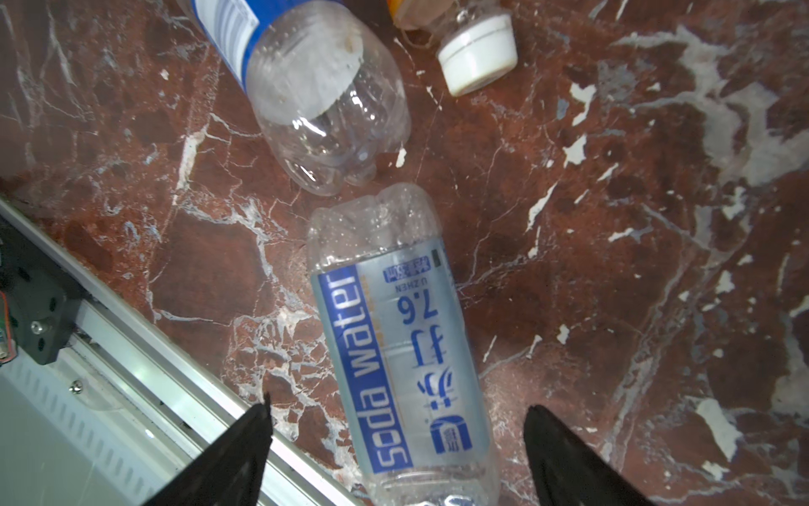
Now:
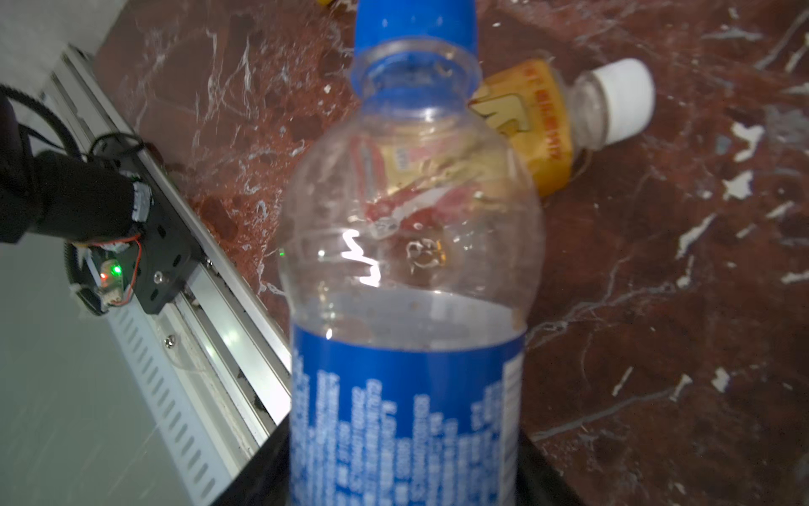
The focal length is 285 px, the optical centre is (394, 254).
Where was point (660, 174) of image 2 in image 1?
[510, 146]
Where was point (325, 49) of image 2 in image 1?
[149, 20]
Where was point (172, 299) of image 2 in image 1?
[66, 342]
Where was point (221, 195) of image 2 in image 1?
[81, 220]
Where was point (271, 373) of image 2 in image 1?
[188, 397]
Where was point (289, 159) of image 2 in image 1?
[145, 168]
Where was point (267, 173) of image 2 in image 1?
[125, 188]
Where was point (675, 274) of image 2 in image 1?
[526, 246]
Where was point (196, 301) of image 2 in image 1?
[93, 340]
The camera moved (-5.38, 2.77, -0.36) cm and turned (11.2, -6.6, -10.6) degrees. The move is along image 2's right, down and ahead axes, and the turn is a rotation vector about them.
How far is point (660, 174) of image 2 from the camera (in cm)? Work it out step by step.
Same point in image 1: (510, 146)
Lens distortion: small
With the camera's turn undone = (510, 146) rotated by (-11.2, 6.6, 10.6) degrees = (557, 227)
Parallax in x = 557 - 660 = -103 px
Pixels from centre = 557 - 394 = 163 px
Depth = (focal length × move right - pixels from centre × move ahead) / parallax = (285 × (-5.38) - 163 × (-0.36)) / (-103) = (-1533.3 - (-58.68)) / (-103) = -1474.62 / (-103) = 14.3 cm
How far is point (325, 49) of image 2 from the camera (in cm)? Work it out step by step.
Same point in image 1: (149, 20)
Lens distortion: small, but non-square pixels can throw off triangulation
Depth by eye ≈ 22.9 cm
